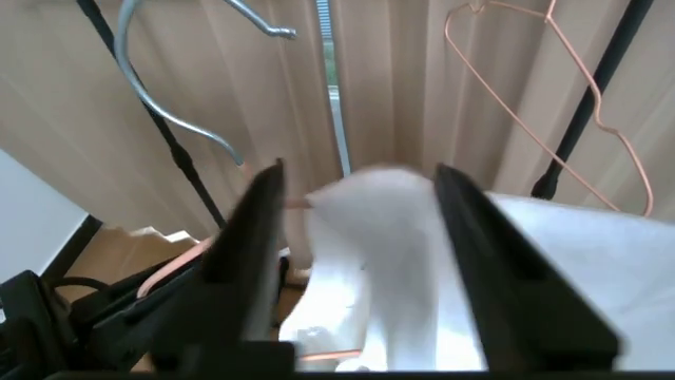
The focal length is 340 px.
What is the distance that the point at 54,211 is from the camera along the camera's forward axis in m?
1.420

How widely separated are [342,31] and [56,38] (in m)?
0.572

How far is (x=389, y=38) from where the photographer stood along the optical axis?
2.232ft

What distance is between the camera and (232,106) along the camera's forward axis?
2.721ft

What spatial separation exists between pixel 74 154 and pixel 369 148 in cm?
86.5

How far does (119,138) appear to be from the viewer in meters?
0.897

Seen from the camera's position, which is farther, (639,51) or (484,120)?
(484,120)

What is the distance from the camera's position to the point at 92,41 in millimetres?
668

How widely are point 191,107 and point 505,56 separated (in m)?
0.714

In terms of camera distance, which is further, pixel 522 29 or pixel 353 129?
pixel 353 129

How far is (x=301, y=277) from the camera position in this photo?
56.72 inches

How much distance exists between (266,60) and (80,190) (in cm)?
88.6

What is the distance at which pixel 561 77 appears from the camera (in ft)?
2.117

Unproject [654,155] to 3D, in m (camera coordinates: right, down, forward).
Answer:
(0.710, -0.077, 0.735)

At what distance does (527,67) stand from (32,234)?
175.8cm

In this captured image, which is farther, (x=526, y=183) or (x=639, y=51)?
(x=526, y=183)

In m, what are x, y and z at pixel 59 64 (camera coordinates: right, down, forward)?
(-0.593, -0.273, 0.727)

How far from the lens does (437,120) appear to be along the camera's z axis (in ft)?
2.661

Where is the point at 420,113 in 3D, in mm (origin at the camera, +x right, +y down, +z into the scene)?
(200, -178, 781)

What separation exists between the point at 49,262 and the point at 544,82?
184.7cm

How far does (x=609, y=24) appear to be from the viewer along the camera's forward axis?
56.1 centimetres
